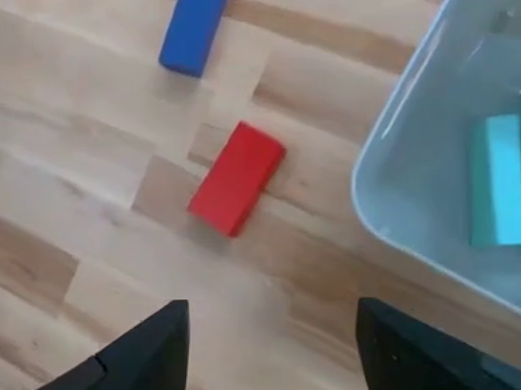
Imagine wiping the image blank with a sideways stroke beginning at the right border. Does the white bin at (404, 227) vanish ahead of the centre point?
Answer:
yes
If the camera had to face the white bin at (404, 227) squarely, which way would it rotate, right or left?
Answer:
right
